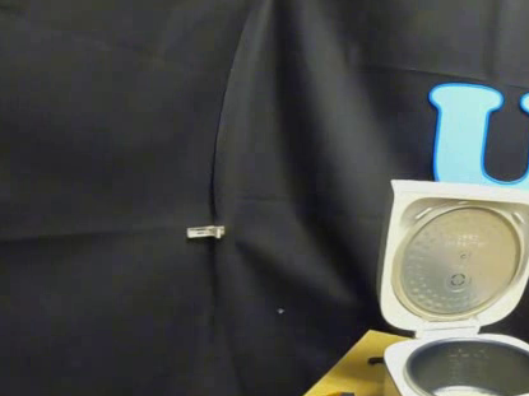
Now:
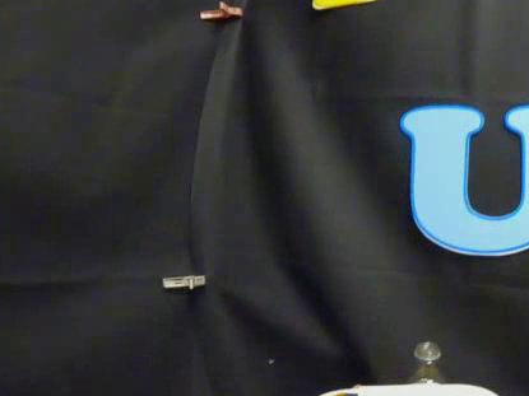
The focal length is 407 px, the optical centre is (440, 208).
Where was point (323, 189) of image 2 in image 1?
[351, 149]
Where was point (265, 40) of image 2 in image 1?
[300, 6]
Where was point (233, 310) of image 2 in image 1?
[250, 260]
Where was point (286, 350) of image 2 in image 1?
[297, 299]
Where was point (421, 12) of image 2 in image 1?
out of view
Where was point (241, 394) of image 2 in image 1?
[249, 343]
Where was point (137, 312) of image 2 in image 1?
[159, 261]
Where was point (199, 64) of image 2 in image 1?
[233, 23]
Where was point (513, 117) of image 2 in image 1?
[527, 101]
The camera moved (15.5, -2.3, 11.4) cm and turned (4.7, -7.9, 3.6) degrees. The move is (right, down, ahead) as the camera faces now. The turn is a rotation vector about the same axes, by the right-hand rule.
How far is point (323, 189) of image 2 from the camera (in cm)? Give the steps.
Match in image 1: (351, 149)
Lens distortion: too large to triangulate
Depth by eye ≈ 78.8 cm
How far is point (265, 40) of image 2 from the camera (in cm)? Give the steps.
Match in image 1: (300, 6)
Lens distortion: too large to triangulate
Depth by eye ≈ 81.6 cm
